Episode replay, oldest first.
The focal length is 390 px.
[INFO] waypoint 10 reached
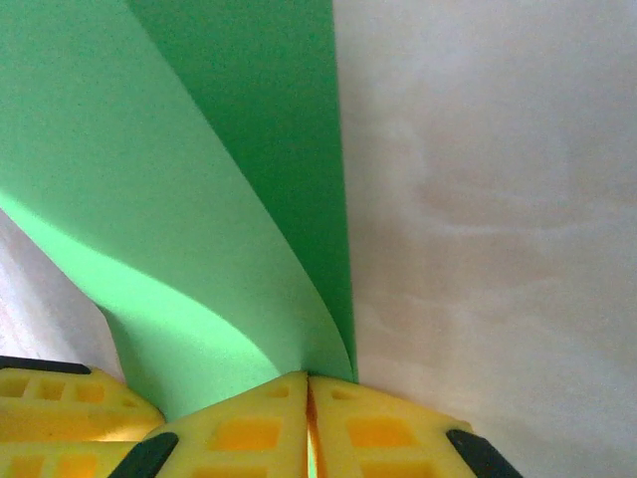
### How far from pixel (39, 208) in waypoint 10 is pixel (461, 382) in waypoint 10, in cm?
12.3 cm.

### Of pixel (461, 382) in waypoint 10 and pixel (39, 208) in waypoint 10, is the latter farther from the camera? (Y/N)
Y.

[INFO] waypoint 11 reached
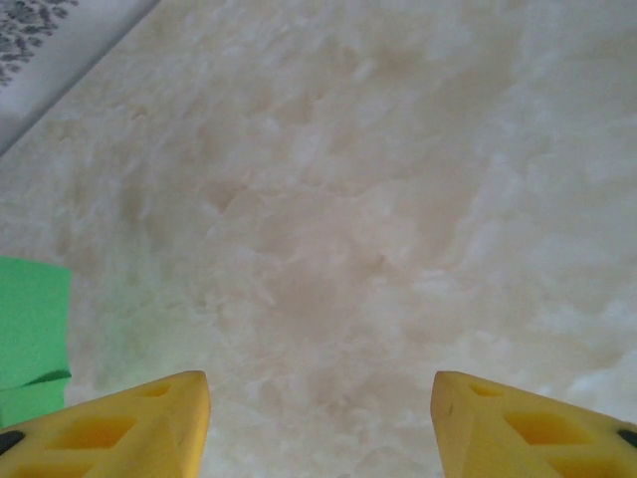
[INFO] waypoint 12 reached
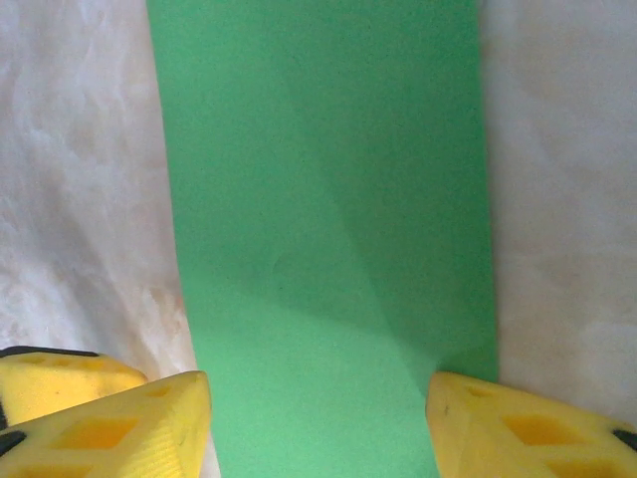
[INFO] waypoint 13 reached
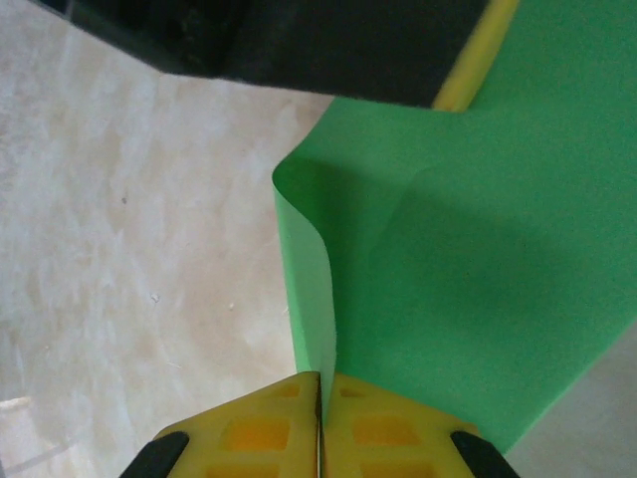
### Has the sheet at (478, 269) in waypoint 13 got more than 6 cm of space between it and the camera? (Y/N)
Y.

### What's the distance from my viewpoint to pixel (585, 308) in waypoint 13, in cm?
8.4 cm.

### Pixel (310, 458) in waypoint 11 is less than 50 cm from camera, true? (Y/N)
Y.

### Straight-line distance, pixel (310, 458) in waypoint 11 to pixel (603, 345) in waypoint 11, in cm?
17.4 cm.

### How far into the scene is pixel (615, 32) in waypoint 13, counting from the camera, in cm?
8.3 cm.

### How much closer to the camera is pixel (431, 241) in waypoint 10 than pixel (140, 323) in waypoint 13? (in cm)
11.4 cm.

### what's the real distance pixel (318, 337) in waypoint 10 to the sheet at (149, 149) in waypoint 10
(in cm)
5.4 cm.

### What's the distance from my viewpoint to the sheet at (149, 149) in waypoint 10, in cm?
8.5 cm.

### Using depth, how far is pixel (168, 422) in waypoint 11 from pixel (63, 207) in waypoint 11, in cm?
48.7 cm.

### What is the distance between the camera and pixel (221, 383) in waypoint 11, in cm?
28.9 cm.

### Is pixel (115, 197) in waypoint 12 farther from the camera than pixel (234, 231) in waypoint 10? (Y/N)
Y.

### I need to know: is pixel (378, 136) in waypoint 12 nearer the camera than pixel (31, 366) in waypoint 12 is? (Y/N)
Y.

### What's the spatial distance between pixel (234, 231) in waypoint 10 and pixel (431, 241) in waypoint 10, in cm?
4.0 cm.

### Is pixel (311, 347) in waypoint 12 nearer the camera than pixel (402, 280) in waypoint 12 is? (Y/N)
N.

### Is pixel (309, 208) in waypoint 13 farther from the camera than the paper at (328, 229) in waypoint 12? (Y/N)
Y.

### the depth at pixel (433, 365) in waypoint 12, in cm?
9.1 cm.

